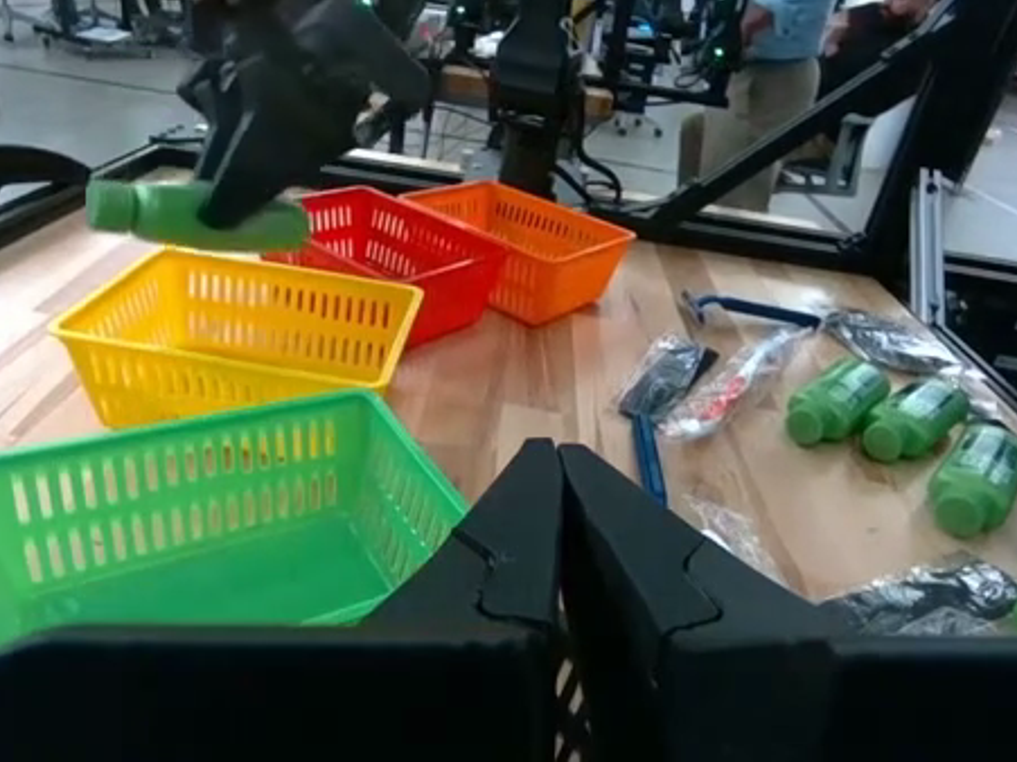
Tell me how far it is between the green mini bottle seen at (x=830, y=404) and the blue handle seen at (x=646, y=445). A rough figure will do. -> approx 13 centimeters
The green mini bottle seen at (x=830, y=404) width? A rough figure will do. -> 4 centimeters, roughly.
